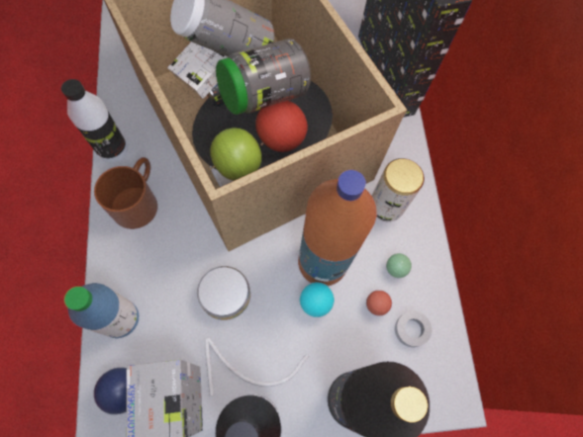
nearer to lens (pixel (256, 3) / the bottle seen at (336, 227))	bottle seen at (336, 227)
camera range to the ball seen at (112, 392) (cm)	62.8
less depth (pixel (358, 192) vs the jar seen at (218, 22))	pixel (358, 192)
